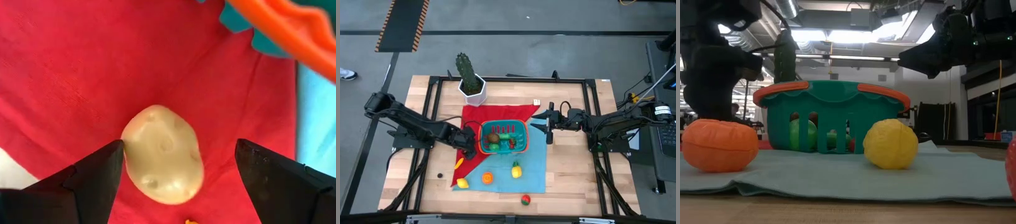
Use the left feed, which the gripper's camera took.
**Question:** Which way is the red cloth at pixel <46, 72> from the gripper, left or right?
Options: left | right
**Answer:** left

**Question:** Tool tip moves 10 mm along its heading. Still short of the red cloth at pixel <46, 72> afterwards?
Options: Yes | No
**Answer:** Yes

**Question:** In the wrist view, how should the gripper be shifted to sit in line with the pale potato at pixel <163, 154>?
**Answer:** left 6 mm, down 0 mm

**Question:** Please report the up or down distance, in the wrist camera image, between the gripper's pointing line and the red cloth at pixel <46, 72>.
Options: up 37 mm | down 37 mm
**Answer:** up 37 mm

